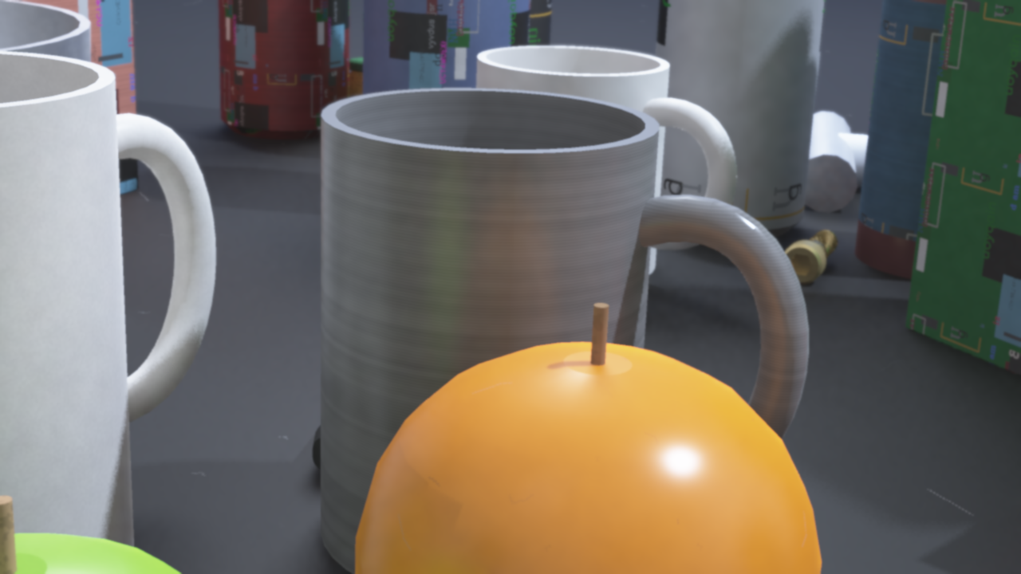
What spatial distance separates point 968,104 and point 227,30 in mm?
414

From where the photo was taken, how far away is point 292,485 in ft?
1.201

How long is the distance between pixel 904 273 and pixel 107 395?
0.354m

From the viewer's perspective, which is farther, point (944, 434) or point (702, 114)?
point (702, 114)

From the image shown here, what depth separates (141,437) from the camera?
0.391 m

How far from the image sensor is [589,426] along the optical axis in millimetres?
228

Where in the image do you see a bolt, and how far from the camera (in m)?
[811,255], 0.545 m

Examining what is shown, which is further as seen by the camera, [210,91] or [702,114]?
[210,91]

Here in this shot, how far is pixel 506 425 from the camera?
0.231 m

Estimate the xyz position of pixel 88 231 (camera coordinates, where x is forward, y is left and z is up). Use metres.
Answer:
(0.287, 0.082, 0.011)

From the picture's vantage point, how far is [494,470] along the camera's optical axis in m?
0.226

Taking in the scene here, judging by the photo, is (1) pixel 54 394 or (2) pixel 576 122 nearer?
(1) pixel 54 394

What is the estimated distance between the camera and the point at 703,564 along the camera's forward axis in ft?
0.723

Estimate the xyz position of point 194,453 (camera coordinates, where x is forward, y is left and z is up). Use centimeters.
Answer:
(38.3, 8.3, -4.3)

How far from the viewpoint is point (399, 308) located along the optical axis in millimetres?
298

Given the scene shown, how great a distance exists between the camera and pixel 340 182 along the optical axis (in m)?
0.303

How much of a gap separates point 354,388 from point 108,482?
0.055 m

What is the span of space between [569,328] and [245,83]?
490 mm
